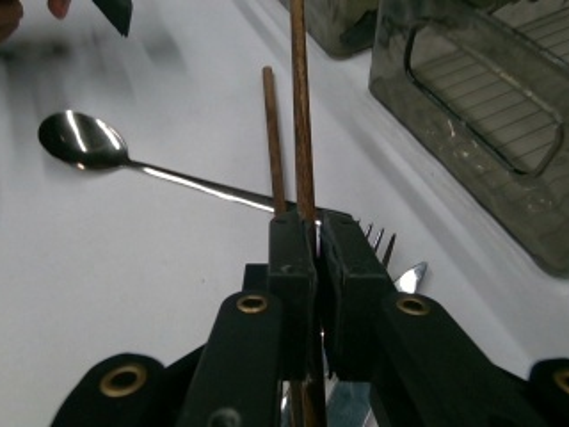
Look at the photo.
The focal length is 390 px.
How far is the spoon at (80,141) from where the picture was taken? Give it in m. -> ~0.214 m.
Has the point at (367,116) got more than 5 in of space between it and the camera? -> Yep.
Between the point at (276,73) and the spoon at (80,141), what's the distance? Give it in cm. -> ~12.9 cm.
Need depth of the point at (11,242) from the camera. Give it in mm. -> ~194 mm.
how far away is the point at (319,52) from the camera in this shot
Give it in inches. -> ~10.5 in.
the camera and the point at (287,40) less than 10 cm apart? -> Nope.
